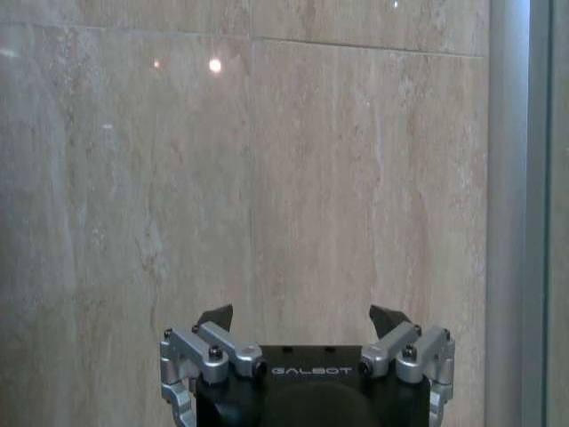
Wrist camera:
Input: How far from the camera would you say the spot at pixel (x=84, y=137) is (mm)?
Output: 253 mm
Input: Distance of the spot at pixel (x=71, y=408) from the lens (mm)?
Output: 258 mm
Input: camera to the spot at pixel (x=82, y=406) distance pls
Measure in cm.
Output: 25.9 cm
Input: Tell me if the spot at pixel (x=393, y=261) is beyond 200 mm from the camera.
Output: yep
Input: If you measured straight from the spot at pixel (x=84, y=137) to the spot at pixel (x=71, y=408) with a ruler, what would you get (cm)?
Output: 18.2 cm
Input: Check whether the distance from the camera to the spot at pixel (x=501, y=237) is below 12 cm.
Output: nope
